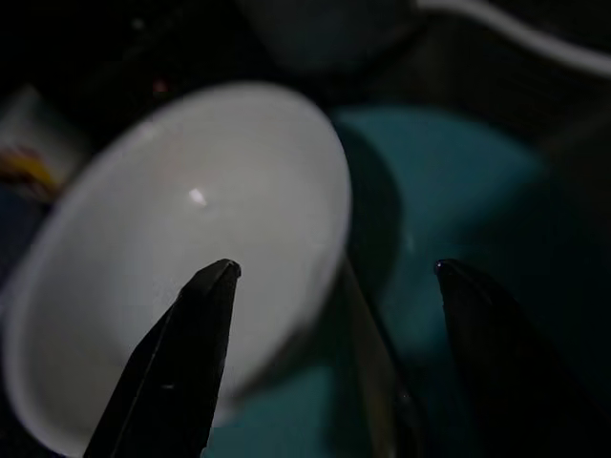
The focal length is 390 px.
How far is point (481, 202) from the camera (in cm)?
14.4
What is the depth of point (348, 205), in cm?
12.9
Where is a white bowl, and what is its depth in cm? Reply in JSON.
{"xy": [182, 248], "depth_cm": 18.8}
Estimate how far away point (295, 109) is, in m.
0.146
